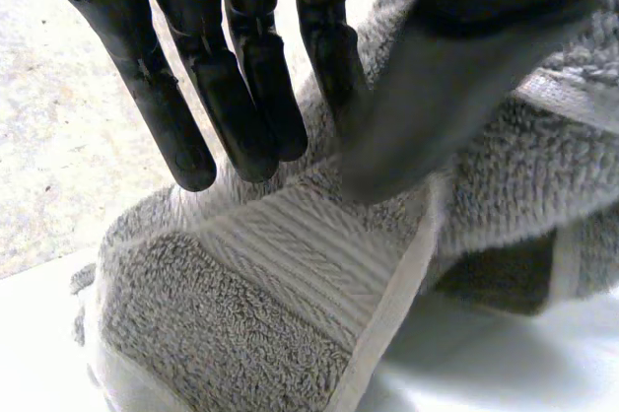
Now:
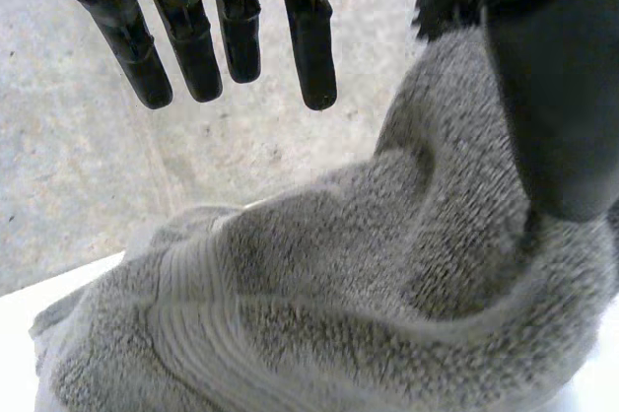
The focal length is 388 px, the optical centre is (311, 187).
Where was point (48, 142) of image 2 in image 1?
[81, 112]
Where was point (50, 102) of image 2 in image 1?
[82, 72]
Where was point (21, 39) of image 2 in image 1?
[52, 7]
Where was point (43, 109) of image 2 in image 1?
[75, 79]
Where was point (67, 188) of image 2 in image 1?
[100, 159]
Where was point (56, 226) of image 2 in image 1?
[90, 197]
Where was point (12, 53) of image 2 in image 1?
[44, 22]
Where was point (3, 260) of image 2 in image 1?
[41, 230]
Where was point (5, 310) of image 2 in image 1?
[44, 278]
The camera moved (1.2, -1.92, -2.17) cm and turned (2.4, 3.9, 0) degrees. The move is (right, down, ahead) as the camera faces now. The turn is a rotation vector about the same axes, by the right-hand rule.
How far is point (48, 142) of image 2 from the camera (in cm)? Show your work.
Match in image 1: (81, 112)
Lens distortion: small
Corrected for the turn = (81, 112) rotated by (-2.4, -3.9, 0) degrees = (46, 126)
Shift in y = 126 - 142 = -16 px
Pixels from centre = 126 - 187 = -61 px
Depth = (focal length * move down - pixels from centre * move ahead) / shift = (388 * (-1.92) - (-61) * (-2.17)) / (-16) = (-744.96 - 132.37) / (-16) = -877.33 / (-16) = 54.8 cm
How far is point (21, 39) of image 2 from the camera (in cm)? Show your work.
Match in image 1: (52, 7)
Lens distortion: small
Corrected for the turn = (52, 7) rotated by (-2.4, -3.9, 0) degrees = (17, 18)
Shift in y = 18 - 39 = -21 px
Pixels from centre = 18 - 187 = -169 px
Depth = (focal length * move down - pixels from centre * move ahead) / shift = (388 * (-1.92) - (-169) * (-2.17)) / (-21) = (-744.96 - 366.73) / (-21) = -1111.69 / (-21) = 52.9 cm
